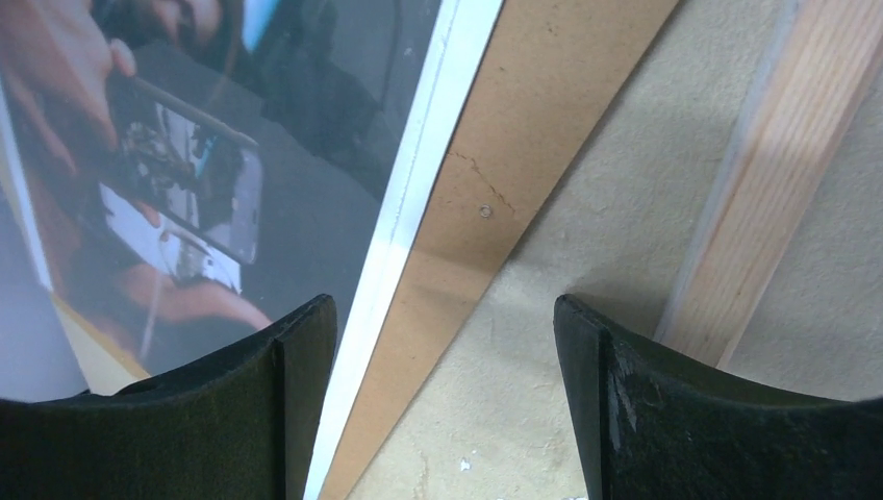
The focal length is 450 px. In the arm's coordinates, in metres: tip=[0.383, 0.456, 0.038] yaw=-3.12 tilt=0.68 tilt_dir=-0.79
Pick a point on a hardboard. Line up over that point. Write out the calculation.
Hardboard: pixel (500, 156)
Where the gripper would land: (470, 281)
Offset right in the image ≈ 0.011 m
Offset up in the image ≈ 0.047 m
Image right, in the arm's axes = (cos(yaw), sin(yaw)) = (cos(-3.12), sin(-3.12)) = (-1.000, -0.022)
Image up, in the arm's axes = (-sin(yaw), cos(yaw)) = (0.022, -1.000)
Move = offset right × image right + offset up × image up = 0.011 × (-1.000, -0.022) + 0.047 × (0.022, -1.000) = (-0.010, -0.047) m
Target = tip + move = (0.383, 0.456) + (-0.010, -0.047) = (0.373, 0.409) m
Length of the move = √((-0.010)² + (-0.047)²) = 0.048 m
Lined up already (within 0.02 m)? 0.048 ≥ 0.02, so no
